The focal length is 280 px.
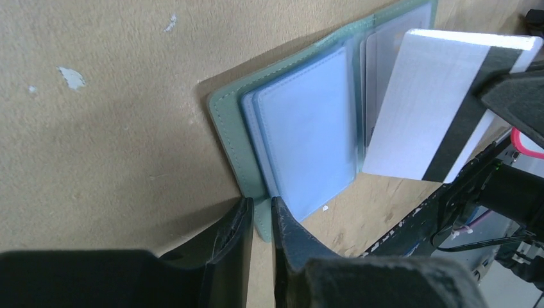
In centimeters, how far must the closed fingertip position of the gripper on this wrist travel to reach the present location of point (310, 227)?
6.6

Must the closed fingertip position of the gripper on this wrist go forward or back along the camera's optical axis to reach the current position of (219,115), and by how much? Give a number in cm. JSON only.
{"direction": "back", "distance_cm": 3.0}

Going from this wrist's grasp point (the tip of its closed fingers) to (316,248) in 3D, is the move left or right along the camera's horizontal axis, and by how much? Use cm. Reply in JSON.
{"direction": "right", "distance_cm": 1.9}

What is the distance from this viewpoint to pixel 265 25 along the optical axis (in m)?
0.12

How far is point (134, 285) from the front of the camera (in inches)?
1.19

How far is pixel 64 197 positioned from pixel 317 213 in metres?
0.15

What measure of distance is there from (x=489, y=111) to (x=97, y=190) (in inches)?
6.96

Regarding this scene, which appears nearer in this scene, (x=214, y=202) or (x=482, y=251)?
(x=214, y=202)

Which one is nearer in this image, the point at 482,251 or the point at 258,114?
the point at 258,114

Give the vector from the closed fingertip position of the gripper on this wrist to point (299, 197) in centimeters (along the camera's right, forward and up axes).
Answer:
(2.2, 1.8, 0.0)

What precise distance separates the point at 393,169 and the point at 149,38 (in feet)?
0.47

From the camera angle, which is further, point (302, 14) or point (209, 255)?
point (302, 14)

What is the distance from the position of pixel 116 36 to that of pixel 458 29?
0.754 ft

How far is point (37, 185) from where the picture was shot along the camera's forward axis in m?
0.09

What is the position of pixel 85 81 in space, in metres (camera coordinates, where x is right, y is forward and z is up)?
(-0.062, 0.089, 0.024)

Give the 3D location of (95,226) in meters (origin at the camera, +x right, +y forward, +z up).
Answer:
(-0.073, 0.110, -0.028)

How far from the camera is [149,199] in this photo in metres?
0.12

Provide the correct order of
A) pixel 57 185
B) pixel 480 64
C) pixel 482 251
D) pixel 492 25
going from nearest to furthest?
pixel 57 185 < pixel 480 64 < pixel 492 25 < pixel 482 251

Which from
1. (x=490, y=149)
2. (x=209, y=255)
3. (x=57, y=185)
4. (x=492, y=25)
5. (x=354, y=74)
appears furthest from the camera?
(x=490, y=149)

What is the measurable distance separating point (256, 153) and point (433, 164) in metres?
0.10

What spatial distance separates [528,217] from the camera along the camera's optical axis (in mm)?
322

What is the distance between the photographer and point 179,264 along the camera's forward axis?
0.06 metres

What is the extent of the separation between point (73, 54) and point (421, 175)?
17.5cm

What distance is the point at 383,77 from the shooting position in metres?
0.17

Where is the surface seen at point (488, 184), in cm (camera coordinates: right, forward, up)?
(27.8, 35.7, -3.6)

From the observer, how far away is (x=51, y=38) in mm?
80

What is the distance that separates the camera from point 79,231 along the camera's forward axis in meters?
0.11
